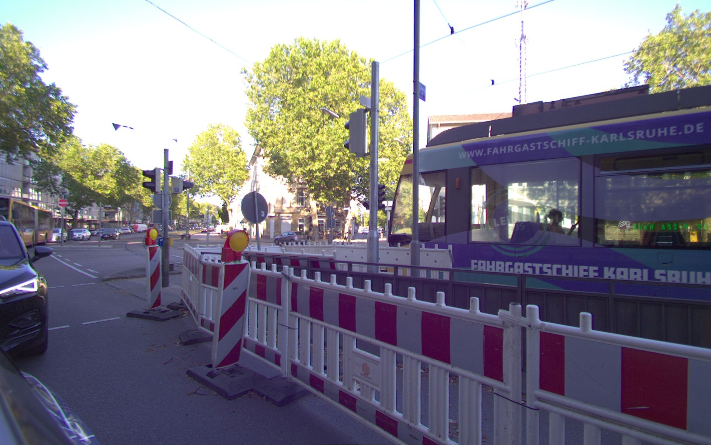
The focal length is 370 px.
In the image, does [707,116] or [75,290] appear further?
[75,290]

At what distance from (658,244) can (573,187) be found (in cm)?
120

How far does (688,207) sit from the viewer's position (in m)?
4.52

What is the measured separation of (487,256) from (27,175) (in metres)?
82.8

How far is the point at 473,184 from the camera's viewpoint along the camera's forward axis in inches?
333

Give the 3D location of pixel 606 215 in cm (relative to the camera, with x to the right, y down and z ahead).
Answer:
(349, -7, 503)

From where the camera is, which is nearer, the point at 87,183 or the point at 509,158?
the point at 509,158

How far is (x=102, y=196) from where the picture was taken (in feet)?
209

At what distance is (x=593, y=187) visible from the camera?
16.8ft

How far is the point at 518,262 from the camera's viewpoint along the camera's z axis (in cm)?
564

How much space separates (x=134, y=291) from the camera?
27.9ft

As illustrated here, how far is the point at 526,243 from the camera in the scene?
5.51 metres

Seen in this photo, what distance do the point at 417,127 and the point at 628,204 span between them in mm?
2998

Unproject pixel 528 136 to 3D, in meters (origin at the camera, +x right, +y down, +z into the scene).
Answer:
(2.72, -1.25, 5.62)

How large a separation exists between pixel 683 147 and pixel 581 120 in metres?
1.24

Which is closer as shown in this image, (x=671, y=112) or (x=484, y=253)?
(x=671, y=112)

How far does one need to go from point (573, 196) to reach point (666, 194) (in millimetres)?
1013

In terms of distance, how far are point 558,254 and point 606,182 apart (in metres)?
1.14

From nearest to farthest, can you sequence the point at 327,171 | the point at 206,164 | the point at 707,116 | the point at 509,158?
the point at 707,116 < the point at 509,158 < the point at 327,171 < the point at 206,164

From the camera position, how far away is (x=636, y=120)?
4.87 metres

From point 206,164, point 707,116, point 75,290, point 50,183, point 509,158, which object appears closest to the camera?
point 707,116

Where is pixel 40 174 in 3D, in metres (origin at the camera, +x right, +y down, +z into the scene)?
(-49.72, -7.28, 59.36)

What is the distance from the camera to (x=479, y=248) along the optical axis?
5.99m
